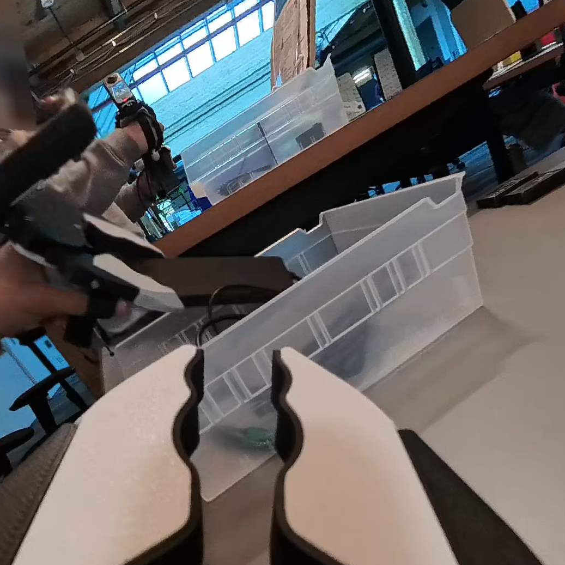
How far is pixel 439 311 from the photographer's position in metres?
0.351

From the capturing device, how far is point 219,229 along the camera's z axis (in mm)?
612

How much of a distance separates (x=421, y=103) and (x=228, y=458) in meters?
0.546

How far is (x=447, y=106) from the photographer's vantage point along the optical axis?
69.4cm

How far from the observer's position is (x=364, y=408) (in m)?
0.100

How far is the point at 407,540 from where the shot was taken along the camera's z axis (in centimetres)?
6.6

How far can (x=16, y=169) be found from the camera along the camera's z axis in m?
0.287

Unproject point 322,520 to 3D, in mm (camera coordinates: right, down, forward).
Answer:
(7, 40, 68)

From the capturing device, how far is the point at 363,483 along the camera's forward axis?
0.254 feet

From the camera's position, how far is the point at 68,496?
0.223 ft

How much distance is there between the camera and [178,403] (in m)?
0.096

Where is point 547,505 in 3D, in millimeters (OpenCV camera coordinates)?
(111, 95, 179)

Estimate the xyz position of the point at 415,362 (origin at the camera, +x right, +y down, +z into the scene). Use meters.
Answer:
(0.099, 0.064, 0.336)
